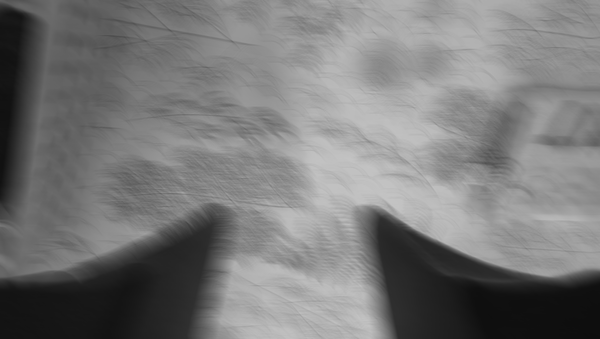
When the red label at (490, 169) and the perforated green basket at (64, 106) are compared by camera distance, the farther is the red label.
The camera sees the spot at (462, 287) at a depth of 0.061 metres.
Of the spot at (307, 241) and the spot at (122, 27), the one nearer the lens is the spot at (122, 27).
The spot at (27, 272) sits 0.170 metres from the camera.
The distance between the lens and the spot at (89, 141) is 0.210 metres.
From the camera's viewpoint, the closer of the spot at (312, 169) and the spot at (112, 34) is the spot at (112, 34).
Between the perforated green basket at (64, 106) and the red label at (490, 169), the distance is 0.326 metres.
